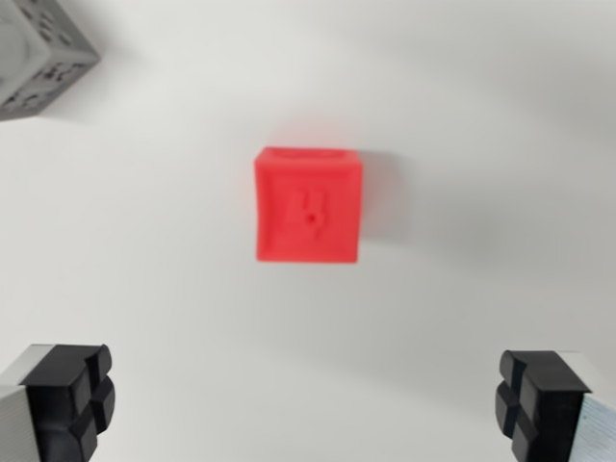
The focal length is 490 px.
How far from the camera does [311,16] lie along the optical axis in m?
0.266

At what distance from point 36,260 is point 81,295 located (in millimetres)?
34

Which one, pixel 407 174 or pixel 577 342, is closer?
pixel 407 174

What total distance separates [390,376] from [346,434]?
5.5 centimetres

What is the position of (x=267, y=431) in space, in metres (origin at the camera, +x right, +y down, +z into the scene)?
(-0.034, 0.140, 0.345)

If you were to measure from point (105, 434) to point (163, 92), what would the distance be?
23.9 centimetres

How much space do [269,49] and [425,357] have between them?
8.57 inches

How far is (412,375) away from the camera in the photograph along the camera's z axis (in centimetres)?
33.2

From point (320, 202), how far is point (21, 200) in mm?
186

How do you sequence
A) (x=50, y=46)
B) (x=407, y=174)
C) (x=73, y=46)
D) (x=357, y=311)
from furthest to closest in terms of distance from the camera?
(x=357, y=311), (x=407, y=174), (x=73, y=46), (x=50, y=46)

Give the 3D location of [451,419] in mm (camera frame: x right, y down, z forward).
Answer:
(95, 130, 342)

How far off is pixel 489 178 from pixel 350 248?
102 mm

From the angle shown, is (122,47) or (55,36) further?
(122,47)

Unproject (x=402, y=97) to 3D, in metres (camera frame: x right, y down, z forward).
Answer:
(0.049, -0.077, 0.279)

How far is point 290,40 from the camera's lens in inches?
10.62

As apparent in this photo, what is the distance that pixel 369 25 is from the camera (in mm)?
268

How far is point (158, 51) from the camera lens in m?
0.271

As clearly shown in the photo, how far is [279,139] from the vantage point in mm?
286

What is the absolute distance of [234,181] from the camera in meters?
0.293

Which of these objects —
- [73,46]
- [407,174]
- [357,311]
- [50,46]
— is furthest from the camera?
[357,311]

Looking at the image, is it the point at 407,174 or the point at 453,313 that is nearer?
the point at 407,174

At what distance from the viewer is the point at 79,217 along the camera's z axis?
299 mm

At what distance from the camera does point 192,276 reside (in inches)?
12.24
